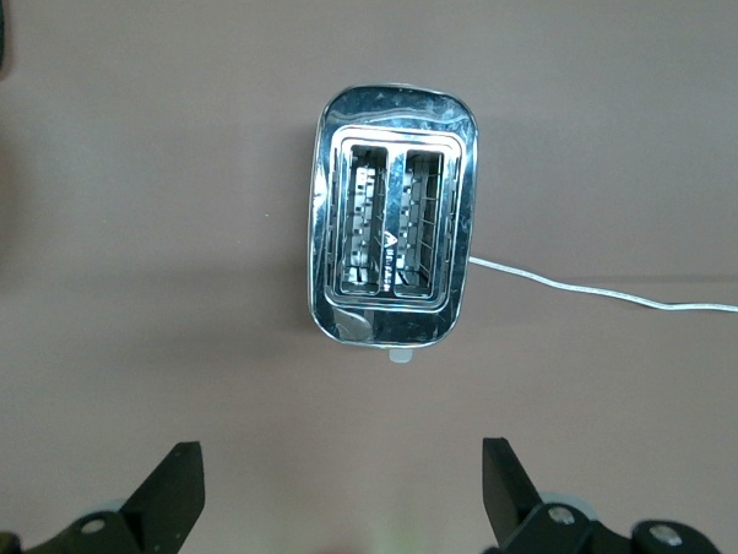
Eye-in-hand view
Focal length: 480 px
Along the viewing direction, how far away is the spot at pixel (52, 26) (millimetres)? roughly 573 mm
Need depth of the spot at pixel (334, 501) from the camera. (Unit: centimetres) roughly 69.2 cm
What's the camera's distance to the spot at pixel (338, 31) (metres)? roughly 0.584 m
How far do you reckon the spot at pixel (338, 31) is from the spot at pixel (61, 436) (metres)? roughly 0.661 m
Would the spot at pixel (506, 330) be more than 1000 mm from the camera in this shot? no
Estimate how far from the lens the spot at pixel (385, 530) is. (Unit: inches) roughly 27.7 in
